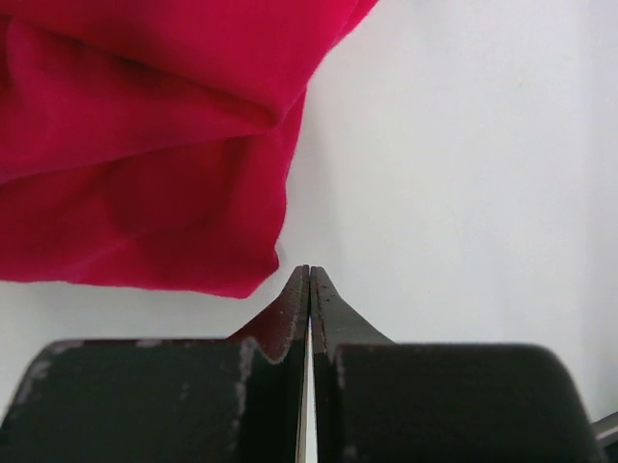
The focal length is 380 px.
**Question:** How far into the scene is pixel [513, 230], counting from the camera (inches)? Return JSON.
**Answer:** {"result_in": 8.1}

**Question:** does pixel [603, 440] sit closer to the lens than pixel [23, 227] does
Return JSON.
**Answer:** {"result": false}

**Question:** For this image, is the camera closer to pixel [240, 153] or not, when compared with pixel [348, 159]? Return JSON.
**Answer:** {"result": true}

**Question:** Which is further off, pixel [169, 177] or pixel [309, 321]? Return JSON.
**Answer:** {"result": "pixel [169, 177]"}

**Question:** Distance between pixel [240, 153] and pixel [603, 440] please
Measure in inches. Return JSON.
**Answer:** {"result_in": 11.8}

